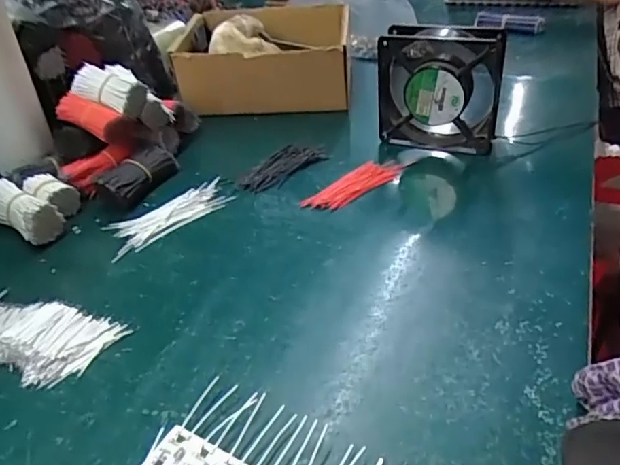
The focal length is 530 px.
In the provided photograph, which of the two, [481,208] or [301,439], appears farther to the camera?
[481,208]

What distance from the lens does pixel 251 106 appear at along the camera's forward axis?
0.73 m

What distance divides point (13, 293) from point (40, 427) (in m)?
0.15

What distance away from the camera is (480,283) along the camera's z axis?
1.323 feet

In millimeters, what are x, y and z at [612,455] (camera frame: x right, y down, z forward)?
(131, 97, 230)

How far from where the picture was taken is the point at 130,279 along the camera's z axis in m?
0.45

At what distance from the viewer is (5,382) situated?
0.36 m

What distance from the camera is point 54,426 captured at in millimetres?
331

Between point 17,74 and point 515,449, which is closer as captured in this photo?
point 515,449

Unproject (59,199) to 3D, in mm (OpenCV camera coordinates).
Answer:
(-245, -32, 520)

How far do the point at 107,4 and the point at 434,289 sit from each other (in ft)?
1.75

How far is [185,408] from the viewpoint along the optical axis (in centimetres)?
33.3

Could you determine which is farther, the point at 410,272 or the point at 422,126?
the point at 422,126

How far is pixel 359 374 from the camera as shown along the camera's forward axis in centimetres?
34.1

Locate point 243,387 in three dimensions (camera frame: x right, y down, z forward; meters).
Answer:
(-0.043, 0.100, 0.343)

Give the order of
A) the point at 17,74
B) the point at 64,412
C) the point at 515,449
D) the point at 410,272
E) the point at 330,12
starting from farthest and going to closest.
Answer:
the point at 330,12 > the point at 17,74 > the point at 410,272 > the point at 64,412 > the point at 515,449

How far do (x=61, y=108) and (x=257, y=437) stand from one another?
445mm

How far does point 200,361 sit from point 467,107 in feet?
1.20

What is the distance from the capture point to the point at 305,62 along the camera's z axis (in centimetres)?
64.2

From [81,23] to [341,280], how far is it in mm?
485

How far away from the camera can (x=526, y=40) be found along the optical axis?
84.0 centimetres

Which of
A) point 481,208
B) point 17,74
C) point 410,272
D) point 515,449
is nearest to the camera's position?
point 515,449

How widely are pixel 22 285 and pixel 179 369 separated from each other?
18.2cm
